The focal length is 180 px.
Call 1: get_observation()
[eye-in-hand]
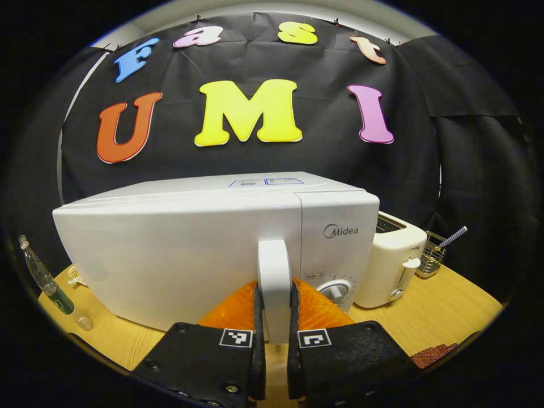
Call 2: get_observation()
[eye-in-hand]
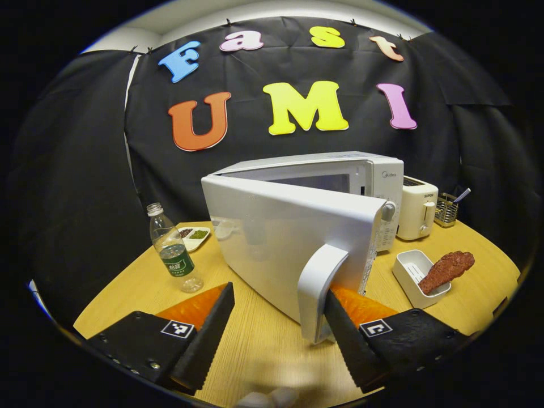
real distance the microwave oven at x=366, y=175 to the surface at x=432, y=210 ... 9.4 inches
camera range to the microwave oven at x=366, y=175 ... 12.1 inches
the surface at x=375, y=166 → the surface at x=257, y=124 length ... 21.4 inches
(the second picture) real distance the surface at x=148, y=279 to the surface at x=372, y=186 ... 22.1 inches
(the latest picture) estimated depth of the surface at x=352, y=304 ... 3.8 inches
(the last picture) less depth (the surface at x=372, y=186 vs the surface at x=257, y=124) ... the surface at x=372, y=186
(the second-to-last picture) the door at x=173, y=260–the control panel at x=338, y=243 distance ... 5.1 inches
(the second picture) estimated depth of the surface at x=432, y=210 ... 12.7 inches
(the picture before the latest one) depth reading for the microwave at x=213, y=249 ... 4.7 inches
